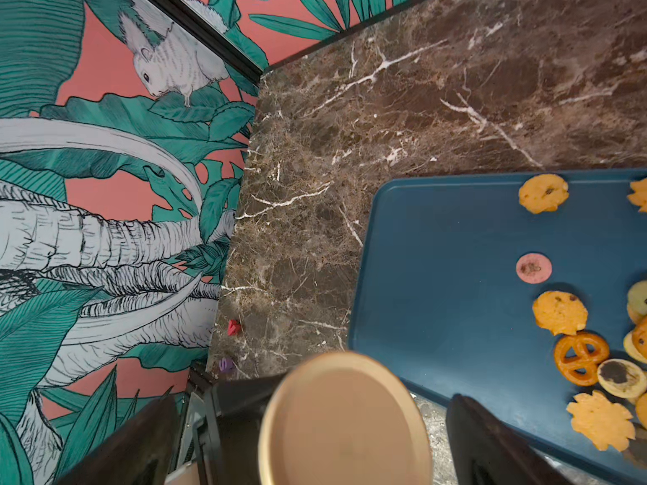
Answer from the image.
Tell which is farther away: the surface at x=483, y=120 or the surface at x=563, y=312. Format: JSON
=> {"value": "surface at x=483, y=120"}
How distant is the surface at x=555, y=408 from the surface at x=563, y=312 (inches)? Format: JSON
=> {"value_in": 3.6}
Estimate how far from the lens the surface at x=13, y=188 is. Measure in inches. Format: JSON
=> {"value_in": 16.4}
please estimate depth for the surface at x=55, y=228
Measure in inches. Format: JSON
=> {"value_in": 18.0}
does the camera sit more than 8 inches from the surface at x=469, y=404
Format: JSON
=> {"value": false}
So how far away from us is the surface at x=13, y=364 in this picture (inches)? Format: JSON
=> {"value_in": 16.6}
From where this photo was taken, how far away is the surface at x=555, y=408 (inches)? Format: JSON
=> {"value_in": 11.6}
